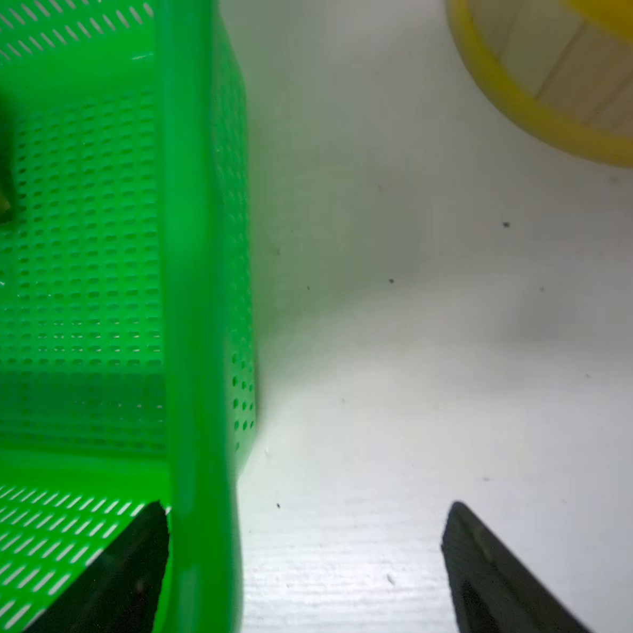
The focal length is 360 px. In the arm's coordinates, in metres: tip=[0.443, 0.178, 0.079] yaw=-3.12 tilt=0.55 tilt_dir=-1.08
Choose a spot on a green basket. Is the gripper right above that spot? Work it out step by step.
Green basket: pixel (41, 396)
Where the gripper would land: (347, 442)
Error right in the picture: about -0.163 m
Error up in the picture: about 0.013 m
Picture right, in the arm's axes = (cos(yaw), sin(yaw)) = (cos(-3.12), sin(-3.12)) = (-1.000, -0.022)
Picture up, in the arm's axes = (-sin(yaw), cos(yaw)) = (0.022, -1.000)
Move = error right * picture right + error up * picture up = -0.163 * (-1.000, -0.022) + 0.013 * (0.022, -1.000) = (0.163, -0.009) m
New position = tip + move = (0.443, 0.178) + (0.163, -0.009) = (0.606, 0.169) m
Length of the move = sqrt(0.163^2 + (-0.009)^2) = 0.163 m
Lined up (within 0.02 m)? 0.163 >= 0.02, so no
